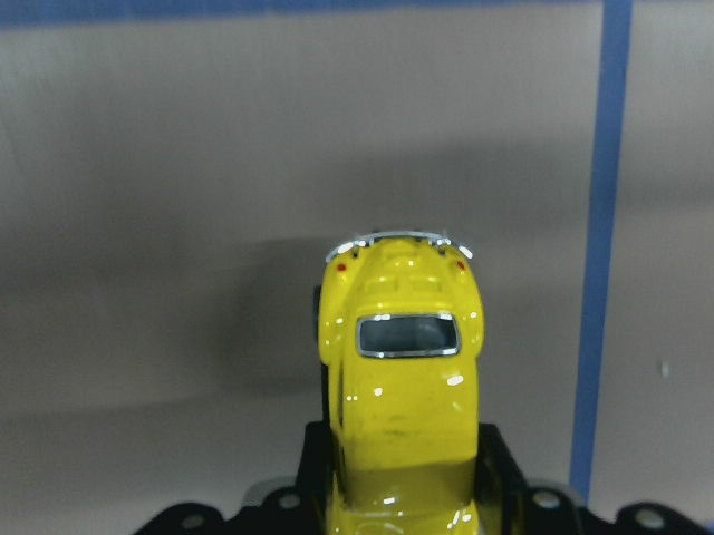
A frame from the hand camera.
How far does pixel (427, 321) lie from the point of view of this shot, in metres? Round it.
Somewhere near 0.13 metres.
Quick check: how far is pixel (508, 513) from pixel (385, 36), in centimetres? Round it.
I'd say 14 centimetres.
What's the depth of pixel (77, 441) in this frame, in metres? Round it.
0.19 metres.
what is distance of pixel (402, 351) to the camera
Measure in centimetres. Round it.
13 centimetres from the camera.
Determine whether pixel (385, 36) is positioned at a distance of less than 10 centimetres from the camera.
No.
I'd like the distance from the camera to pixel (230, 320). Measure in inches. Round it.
Roughly 7 inches.
